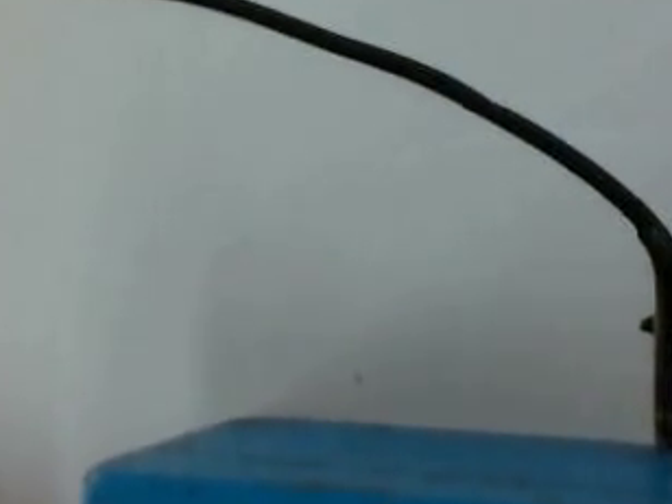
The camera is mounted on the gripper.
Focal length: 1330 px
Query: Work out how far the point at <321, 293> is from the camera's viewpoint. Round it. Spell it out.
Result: fifteen centimetres
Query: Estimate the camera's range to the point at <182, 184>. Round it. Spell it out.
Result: sixteen centimetres
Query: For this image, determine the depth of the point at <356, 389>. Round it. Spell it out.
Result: fifteen centimetres
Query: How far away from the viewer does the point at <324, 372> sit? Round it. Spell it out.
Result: fifteen centimetres
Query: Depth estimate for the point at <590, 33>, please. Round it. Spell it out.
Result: fifteen centimetres
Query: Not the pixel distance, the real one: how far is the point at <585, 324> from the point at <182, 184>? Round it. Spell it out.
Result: five centimetres
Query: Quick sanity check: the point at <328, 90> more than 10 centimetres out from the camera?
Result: yep
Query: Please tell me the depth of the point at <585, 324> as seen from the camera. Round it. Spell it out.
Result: fifteen centimetres
